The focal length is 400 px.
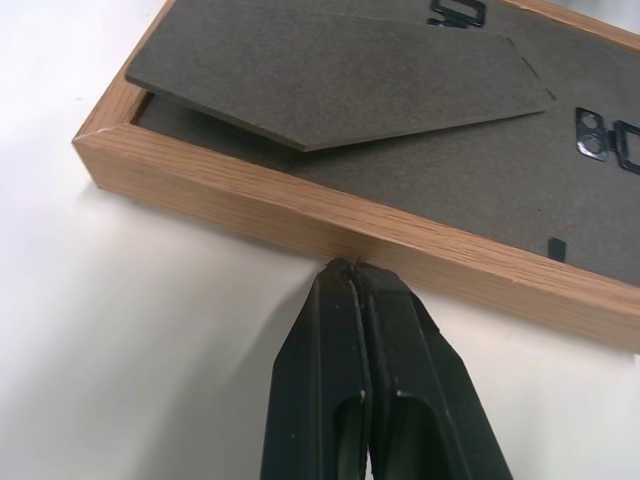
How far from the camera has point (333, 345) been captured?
0.062m

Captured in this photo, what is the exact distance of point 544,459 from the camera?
0.347ft

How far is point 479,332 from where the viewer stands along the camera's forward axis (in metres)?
0.113

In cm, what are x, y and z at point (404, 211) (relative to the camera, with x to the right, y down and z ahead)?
(2.0, -0.7, 9.2)

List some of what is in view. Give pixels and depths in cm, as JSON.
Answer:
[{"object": "prop leg", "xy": [340, 76], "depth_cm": 10.0}]

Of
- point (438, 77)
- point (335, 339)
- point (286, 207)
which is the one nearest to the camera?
point (335, 339)

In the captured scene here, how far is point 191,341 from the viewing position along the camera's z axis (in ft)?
0.317

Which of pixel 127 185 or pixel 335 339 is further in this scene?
pixel 127 185

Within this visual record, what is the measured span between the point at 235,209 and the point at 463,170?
62 millimetres

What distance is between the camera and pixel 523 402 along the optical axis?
4.34 inches

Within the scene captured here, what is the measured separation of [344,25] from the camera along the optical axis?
11.0 cm

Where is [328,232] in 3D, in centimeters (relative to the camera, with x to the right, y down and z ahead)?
(0.2, -0.2, 9.3)

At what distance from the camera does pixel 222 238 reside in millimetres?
104

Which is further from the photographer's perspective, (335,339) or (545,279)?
(545,279)

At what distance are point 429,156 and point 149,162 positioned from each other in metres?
0.070

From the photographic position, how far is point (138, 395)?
9.1 cm

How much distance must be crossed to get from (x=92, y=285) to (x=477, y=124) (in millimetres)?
116

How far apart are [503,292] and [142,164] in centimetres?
9.4
